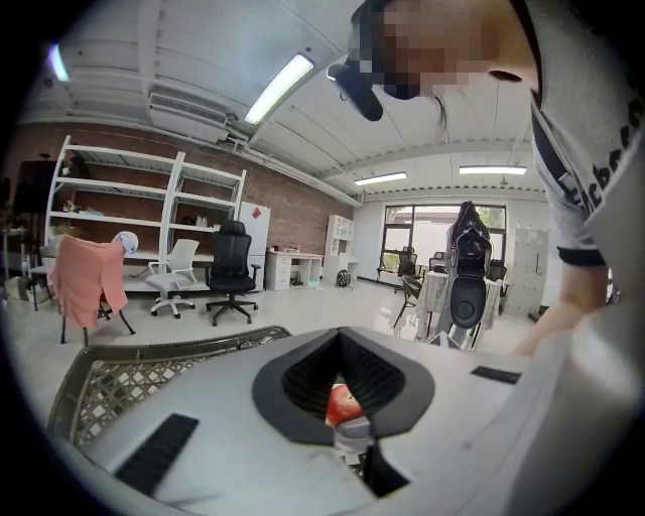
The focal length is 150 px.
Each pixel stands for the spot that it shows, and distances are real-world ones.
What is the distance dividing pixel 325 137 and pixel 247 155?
1299mm

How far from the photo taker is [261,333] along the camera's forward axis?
364mm

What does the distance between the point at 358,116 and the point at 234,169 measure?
210.0 cm

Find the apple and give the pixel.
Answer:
[342,403]

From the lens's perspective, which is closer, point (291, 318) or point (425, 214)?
point (291, 318)

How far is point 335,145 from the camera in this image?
2291 millimetres

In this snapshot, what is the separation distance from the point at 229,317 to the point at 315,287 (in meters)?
1.80

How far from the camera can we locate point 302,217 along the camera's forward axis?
131.00 inches

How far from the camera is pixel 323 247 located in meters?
3.89

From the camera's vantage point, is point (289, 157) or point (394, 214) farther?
point (394, 214)

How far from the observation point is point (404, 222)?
3.77m

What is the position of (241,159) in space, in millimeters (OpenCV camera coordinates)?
(-1583, -1632, 2160)

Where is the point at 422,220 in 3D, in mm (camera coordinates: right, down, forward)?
(2297, -849, 3502)

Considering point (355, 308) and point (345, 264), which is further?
point (345, 264)

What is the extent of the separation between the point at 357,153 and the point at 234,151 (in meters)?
2.10

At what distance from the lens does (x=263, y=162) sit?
2287 mm

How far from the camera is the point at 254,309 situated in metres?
1.63

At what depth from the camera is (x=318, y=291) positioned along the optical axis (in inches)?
109.12
